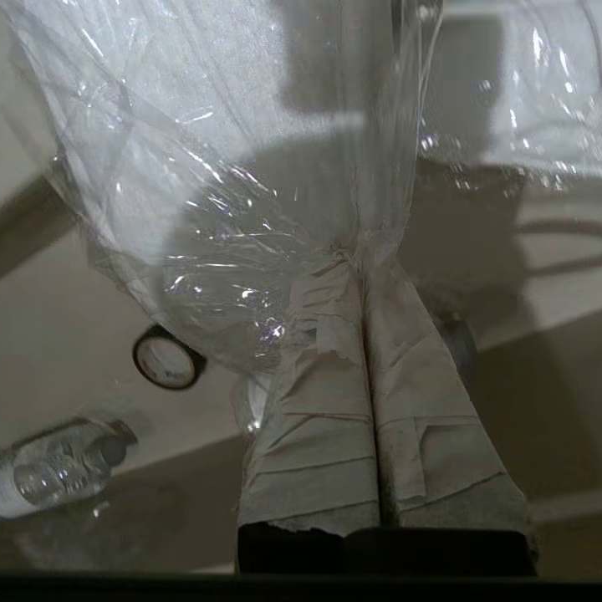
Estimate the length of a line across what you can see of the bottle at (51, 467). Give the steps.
True size: about 7.5 cm
Endpoints: (41, 436), (64, 502)
Size in the image = sqrt((64 - 41)^2 + (502 - 436)^2) = 70 px
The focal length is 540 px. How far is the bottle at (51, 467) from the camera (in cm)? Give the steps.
Depth = focal length * true size / size in the image = 540 * 7.5 / 70 = 57.9 cm
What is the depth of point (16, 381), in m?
0.553
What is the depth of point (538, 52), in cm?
27.5
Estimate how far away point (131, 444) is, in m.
0.561
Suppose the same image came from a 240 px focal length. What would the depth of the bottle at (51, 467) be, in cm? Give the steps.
Depth = focal length * true size / size in the image = 240 * 7.5 / 70 = 25.7 cm
